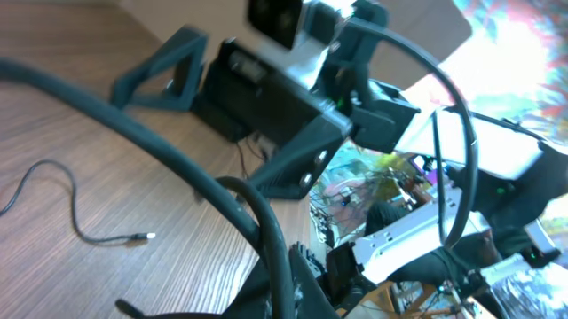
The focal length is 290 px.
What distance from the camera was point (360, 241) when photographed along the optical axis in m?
0.485

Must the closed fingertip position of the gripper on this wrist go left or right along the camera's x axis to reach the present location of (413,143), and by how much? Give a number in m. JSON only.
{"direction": "right", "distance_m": 0.142}

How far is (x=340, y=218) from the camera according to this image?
277.4cm

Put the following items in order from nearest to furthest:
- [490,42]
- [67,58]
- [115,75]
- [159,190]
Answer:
[159,190]
[67,58]
[115,75]
[490,42]

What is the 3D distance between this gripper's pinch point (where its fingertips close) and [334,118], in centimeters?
11.0

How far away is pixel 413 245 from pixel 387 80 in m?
0.593

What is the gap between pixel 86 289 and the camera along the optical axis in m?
0.319

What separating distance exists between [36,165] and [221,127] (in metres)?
0.305

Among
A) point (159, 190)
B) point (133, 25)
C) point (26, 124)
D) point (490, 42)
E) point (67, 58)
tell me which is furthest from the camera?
point (490, 42)

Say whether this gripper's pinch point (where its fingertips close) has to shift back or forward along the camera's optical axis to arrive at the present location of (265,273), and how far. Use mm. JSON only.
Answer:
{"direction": "back", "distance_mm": 23}

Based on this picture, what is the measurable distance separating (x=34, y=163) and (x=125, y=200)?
119 mm

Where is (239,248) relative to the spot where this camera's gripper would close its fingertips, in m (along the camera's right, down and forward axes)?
(-0.084, 0.132, 0.443)

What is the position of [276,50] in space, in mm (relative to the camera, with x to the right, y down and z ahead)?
(-6, -78, 202)

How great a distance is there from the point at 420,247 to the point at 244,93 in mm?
377

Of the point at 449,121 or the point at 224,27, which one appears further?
the point at 224,27

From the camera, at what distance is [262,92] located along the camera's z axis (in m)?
0.209

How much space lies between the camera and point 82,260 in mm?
335

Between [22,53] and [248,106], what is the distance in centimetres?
48.6

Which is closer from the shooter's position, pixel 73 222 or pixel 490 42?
pixel 73 222

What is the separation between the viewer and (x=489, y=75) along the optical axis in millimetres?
2400

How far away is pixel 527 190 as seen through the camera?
0.356m

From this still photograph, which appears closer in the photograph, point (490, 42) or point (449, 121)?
point (449, 121)

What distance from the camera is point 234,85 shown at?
0.224 meters

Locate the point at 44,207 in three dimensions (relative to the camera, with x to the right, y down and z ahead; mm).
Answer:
(-288, 57, 341)

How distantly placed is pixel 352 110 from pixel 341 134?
0.328 ft

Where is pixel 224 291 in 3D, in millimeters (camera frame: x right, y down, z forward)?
(-95, 208, 452)

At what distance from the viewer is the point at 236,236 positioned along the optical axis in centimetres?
55.7
